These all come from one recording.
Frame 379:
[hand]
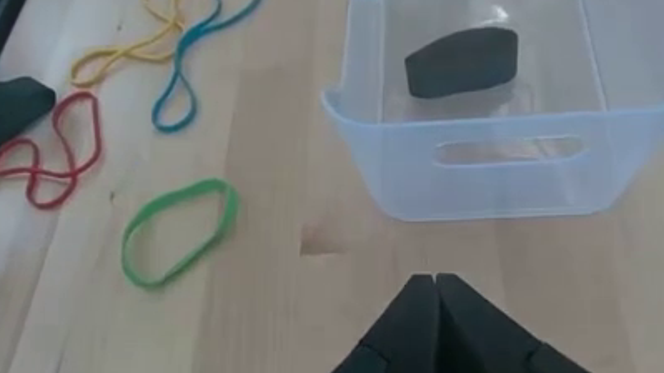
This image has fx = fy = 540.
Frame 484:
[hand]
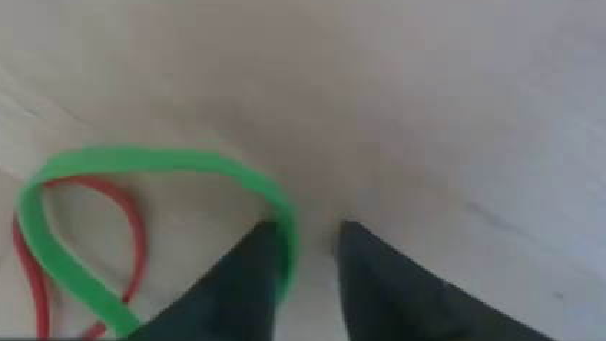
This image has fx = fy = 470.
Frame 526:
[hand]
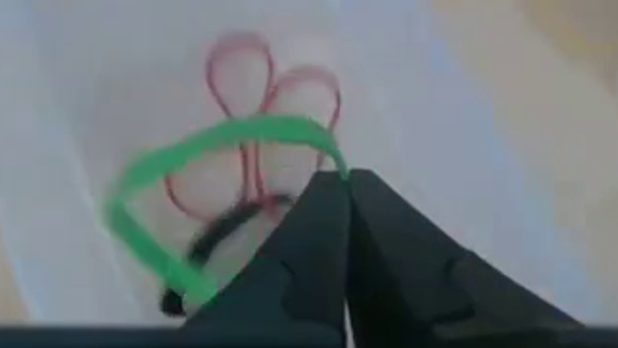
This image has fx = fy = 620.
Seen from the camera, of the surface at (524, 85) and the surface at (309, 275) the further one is the surface at (524, 85).
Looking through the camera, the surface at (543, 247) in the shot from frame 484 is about 9 cm away.
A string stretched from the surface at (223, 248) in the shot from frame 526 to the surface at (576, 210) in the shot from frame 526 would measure 13 cm.
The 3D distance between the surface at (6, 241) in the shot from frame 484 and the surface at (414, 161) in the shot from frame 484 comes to 8 cm.
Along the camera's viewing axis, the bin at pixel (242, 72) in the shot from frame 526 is 24 cm out.
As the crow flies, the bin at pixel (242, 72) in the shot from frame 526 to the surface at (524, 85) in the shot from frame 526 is 11 cm.
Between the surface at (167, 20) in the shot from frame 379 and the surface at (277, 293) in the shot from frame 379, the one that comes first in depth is the surface at (277, 293) in the shot from frame 379.
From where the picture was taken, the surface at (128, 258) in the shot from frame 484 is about 9 cm away.
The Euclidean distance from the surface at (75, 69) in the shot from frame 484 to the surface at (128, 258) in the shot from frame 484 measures 4 cm.
